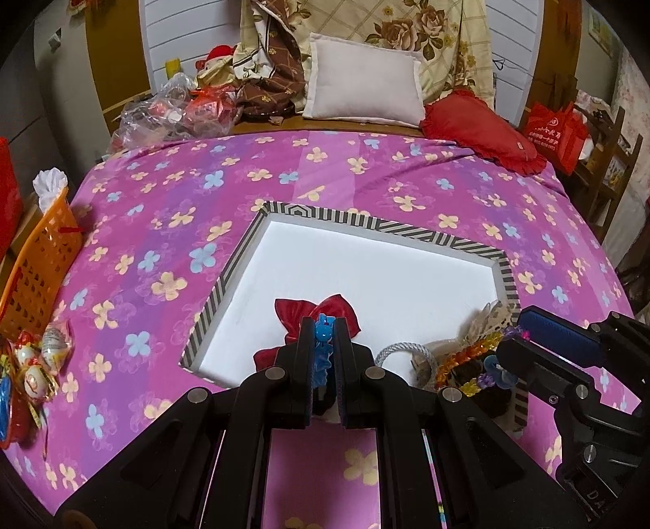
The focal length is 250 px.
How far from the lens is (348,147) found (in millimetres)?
469

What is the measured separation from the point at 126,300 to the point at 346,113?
74.2cm

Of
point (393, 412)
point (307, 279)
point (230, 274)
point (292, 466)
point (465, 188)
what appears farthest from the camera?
point (465, 188)

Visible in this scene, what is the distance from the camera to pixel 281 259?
298mm

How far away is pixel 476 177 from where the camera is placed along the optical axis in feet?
1.49

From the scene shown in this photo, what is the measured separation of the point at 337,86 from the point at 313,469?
884 mm

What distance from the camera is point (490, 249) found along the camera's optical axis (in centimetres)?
27.2

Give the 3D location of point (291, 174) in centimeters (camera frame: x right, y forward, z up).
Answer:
(-5.3, 41.6, 16.1)

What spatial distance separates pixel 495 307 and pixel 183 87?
980 millimetres

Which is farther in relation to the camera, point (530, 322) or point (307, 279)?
point (307, 279)

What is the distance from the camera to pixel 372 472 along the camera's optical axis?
0.16 metres

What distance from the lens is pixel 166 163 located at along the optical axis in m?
0.47

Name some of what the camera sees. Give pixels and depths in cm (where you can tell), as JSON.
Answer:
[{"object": "grey braided cord", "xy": [399, 352]}, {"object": "shallow tray", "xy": [407, 231], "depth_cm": 29.2}, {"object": "pink bedsheet", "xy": [162, 227], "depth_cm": 33.6}, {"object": "crumpled red satin bow", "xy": [292, 311], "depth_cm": 23.1}]

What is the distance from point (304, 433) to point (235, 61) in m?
0.96

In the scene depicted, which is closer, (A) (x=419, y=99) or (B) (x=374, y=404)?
(B) (x=374, y=404)

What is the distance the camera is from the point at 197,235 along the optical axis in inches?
12.77

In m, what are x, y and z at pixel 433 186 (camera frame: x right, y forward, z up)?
(0.204, 0.409, 0.145)

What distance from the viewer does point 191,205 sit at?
367 mm
